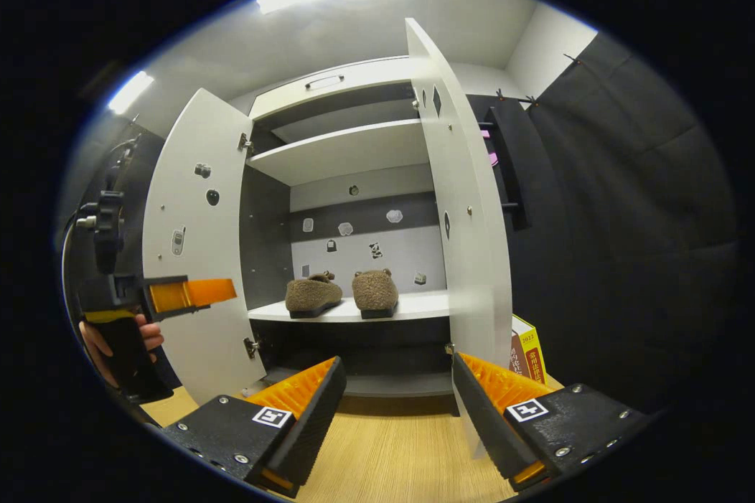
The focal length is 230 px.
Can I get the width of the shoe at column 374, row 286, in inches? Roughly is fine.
Maybe 3 inches.
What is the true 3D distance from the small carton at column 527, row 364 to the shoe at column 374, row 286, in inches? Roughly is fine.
Straight line: 16 inches.
